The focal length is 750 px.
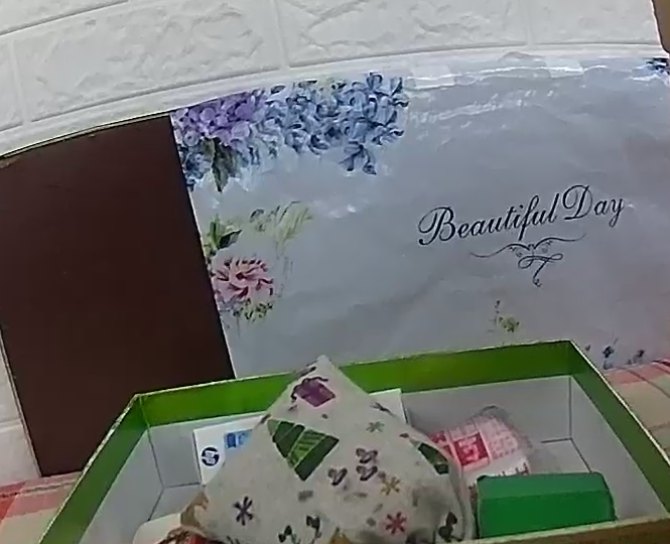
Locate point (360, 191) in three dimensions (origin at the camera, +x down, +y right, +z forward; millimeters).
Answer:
(-57, 18, 527)

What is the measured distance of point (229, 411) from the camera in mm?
444

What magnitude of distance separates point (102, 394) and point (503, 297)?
30.6 centimetres

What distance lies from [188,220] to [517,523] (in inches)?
12.66

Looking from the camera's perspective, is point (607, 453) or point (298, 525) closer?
point (298, 525)

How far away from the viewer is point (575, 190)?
0.549m

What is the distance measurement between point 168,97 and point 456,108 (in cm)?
20.3

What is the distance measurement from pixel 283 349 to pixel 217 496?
0.749ft

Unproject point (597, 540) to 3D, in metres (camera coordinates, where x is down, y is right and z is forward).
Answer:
(0.090, 0.094, 0.239)

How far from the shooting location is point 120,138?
1.661ft

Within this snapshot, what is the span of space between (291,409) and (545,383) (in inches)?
7.21

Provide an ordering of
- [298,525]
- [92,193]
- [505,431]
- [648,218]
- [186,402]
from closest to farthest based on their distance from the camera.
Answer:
1. [298,525]
2. [505,431]
3. [186,402]
4. [92,193]
5. [648,218]

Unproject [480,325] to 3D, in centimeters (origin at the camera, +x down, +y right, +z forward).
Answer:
(3.8, 10.9, 55.5)

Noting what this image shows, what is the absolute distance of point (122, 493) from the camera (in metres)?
0.383

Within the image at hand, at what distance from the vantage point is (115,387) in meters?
0.527

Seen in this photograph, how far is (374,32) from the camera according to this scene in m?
0.537

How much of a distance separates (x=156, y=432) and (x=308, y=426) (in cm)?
16.7

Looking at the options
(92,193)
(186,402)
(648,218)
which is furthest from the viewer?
(648,218)

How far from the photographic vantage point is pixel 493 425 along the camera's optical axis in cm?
34.4

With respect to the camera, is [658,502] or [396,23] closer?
[658,502]

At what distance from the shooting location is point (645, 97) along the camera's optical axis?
547 millimetres

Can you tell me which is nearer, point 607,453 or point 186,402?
point 607,453

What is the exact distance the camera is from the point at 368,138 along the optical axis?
523 millimetres
